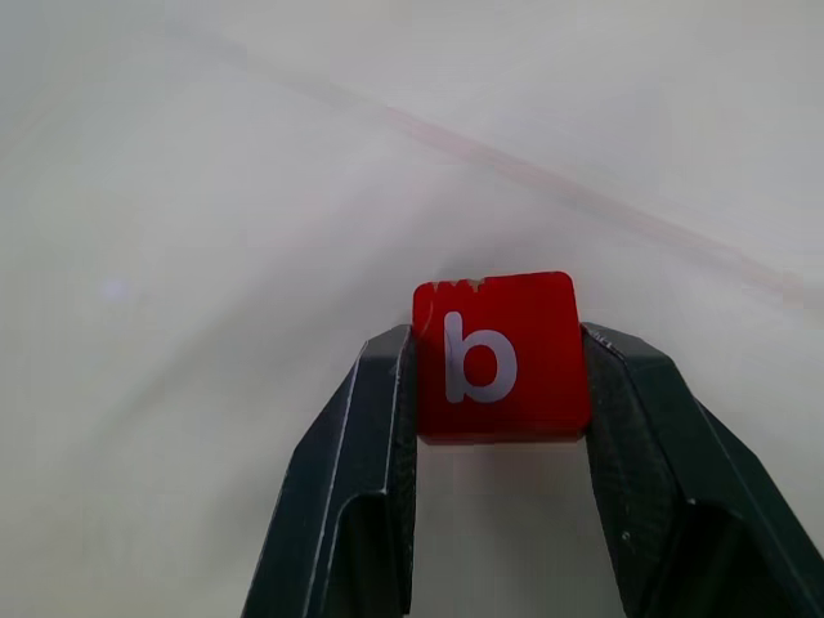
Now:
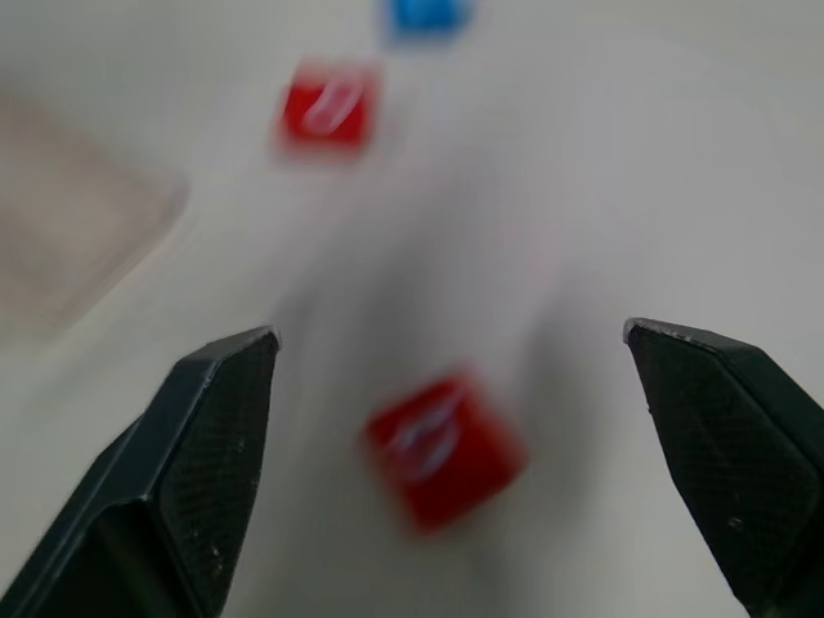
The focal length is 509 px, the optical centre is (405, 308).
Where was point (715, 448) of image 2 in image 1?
on the gripper
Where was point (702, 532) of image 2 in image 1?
on the gripper
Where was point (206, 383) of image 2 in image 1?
on the gripper
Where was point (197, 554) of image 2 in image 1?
on the gripper
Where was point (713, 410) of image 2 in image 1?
on the gripper
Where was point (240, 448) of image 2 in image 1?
on the gripper
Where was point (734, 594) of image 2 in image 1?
on the gripper
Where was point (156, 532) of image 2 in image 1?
on the gripper
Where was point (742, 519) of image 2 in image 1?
on the gripper
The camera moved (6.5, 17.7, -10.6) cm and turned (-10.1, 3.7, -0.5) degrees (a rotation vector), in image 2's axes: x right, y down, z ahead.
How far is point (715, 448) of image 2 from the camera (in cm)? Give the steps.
Match in image 1: it moves with the camera, so can't triangulate
Depth by eye ≈ 7.4 cm
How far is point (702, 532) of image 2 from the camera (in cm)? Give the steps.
Match in image 1: it moves with the camera, so can't triangulate
Depth by eye ≈ 7.8 cm
